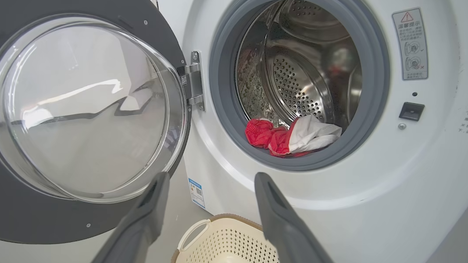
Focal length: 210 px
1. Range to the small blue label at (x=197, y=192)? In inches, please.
The depth is 28.6 inches.
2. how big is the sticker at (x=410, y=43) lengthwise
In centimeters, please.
Around 8.2 centimeters, longest side.
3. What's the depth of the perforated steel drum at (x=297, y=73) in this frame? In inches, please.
It's 27.4 inches away.
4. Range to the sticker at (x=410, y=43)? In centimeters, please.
Around 23.8 centimeters.
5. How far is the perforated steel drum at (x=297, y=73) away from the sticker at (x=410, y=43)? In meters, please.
Just about 0.477 meters.
